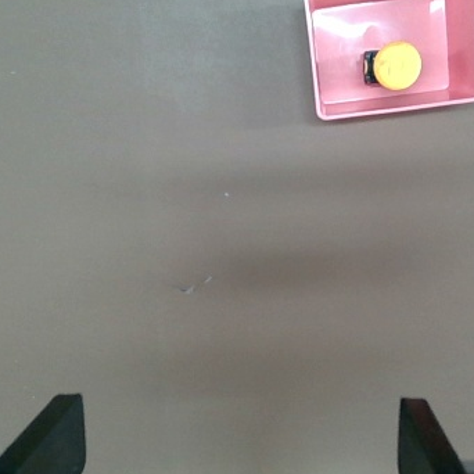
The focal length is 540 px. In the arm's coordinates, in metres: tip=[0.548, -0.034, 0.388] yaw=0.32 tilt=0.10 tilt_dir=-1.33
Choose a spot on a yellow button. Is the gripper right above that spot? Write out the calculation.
Yellow button: at (397, 61)
Spot straight below the gripper: (270, 194)
Offset right in the picture ≈ 0.106 m
Offset up in the picture ≈ 0.124 m
Picture right, in the arm's axes = (cos(yaw), sin(yaw)) = (cos(0.32), sin(0.32)) = (0.949, 0.315)
Picture up, in the arm's axes = (-sin(yaw), cos(yaw)) = (-0.315, 0.949)
Move = offset right × picture right + offset up × picture up = 0.106 × (0.949, 0.315) + 0.124 × (-0.315, 0.949) = (0.062, 0.151) m
New position = tip + move = (0.548, -0.034) + (0.062, 0.151) = (0.610, 0.117) m
Length of the move = √(0.062² + 0.151²) = 0.163 m
Lined up (within 0.02 m)? 0.163 ≥ 0.02, so no
